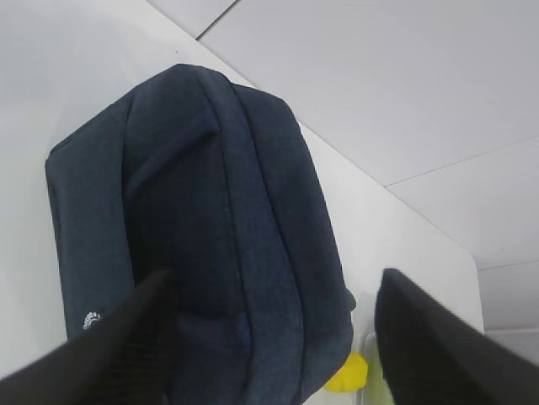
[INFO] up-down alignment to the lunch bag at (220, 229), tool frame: 24 mm down
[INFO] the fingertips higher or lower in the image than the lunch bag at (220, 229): lower
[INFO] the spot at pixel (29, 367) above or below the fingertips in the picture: below
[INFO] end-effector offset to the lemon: 88 mm right / 296 mm down / 270 mm forward
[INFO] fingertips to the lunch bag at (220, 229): 99 mm
